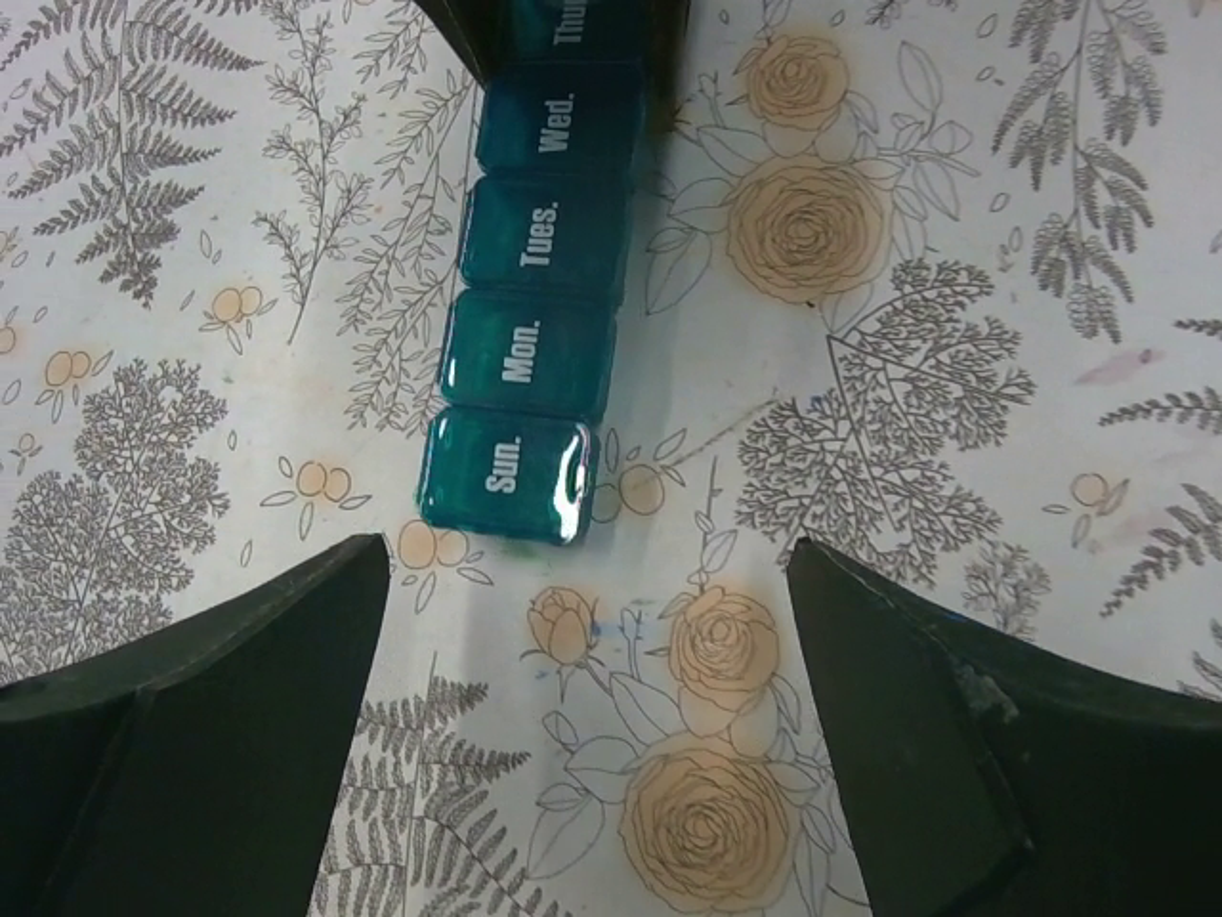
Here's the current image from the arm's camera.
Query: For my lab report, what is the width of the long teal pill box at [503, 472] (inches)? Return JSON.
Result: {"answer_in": 1.1}
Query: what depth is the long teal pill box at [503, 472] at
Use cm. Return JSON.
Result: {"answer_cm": 17.0}
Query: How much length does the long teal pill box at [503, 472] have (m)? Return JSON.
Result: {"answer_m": 0.040}
